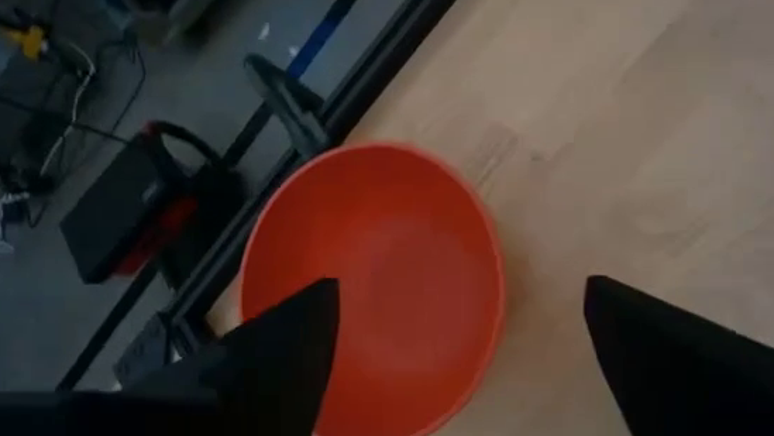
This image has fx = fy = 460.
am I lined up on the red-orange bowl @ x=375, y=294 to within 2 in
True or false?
False
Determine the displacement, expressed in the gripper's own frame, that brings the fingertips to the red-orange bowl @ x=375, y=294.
1.5 in left / 3.6 in down / 6.5 in forward
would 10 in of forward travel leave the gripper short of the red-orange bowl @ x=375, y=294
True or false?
False
